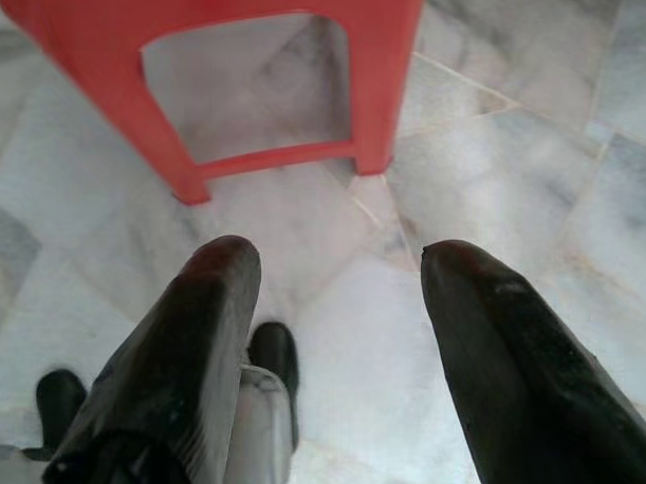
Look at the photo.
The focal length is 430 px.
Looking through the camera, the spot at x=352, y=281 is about 63.6 centimeters away.
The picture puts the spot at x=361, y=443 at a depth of 61.8 centimeters.
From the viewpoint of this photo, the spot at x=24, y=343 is 62.5 centimeters away.
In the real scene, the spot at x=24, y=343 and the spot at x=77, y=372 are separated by 9.1 centimeters, point to point.
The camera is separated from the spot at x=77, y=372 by 62.1 centimeters.
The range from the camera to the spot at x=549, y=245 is 64.4 centimeters.
